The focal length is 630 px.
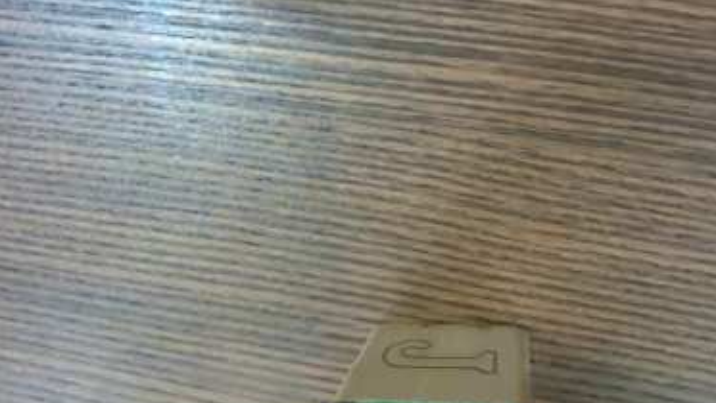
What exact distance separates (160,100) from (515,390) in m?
0.09

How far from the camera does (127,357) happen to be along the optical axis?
0.14 metres

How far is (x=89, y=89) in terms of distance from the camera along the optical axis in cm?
12.9

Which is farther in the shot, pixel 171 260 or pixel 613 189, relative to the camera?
pixel 171 260

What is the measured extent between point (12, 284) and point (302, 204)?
2.71 inches

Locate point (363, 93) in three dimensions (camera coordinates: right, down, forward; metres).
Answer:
(0.001, -0.020, 0.115)

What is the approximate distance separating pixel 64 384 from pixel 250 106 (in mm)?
77

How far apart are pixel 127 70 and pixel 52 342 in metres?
0.06

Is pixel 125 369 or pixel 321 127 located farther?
pixel 125 369

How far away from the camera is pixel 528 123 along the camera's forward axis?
0.11 metres

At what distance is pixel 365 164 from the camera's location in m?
0.12

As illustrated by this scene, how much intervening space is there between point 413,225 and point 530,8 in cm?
4.4

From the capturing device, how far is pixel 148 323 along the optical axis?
13.7cm

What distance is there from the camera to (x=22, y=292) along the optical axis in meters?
0.14

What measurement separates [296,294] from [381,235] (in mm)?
22

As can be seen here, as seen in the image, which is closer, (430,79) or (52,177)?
(430,79)

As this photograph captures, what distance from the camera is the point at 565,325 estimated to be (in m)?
0.11

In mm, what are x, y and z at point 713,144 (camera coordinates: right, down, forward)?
(62, -10, 101)

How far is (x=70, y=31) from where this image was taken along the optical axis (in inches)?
5.04

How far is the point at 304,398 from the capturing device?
131 mm

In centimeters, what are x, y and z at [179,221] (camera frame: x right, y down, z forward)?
(-3.5, 0.4, 13.0)
